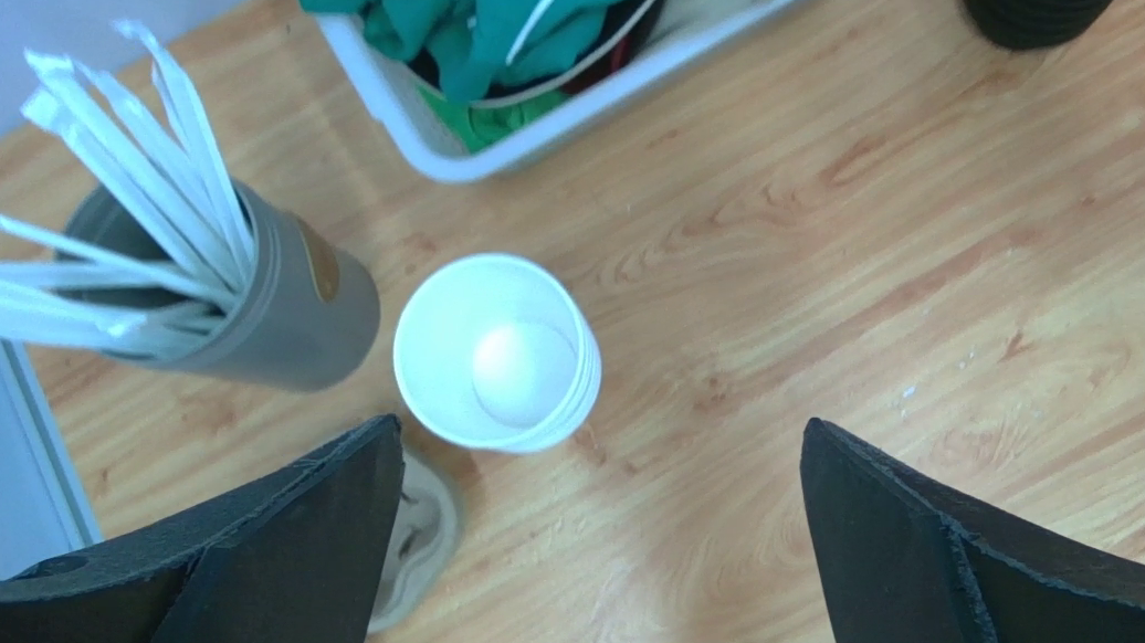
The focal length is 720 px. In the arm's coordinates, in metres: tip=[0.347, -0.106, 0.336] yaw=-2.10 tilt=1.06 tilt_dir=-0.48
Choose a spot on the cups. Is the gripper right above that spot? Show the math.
Cups: at (497, 351)
Going straight down, the gripper lands at: (650, 470)
Gap right in the picture ≈ -0.085 m
Gap up in the picture ≈ 0.065 m
Picture right, in the arm's axes = (cos(yaw), sin(yaw)) = (cos(-2.10), sin(-2.10)) = (-0.505, -0.863)
Picture up, in the arm's axes = (-sin(yaw), cos(yaw)) = (0.863, -0.505)
Move = gap right × picture right + gap up × picture up = -0.085 × (-0.505, -0.863) + 0.065 × (0.863, -0.505) = (0.099, 0.041) m
Target = tip + move = (0.347, -0.106) + (0.099, 0.041) = (0.446, -0.065) m
Length of the move = √(0.099² + 0.041²) = 0.107 m
Lined up (within 0.02 m)? 0.107 ≥ 0.02, so no
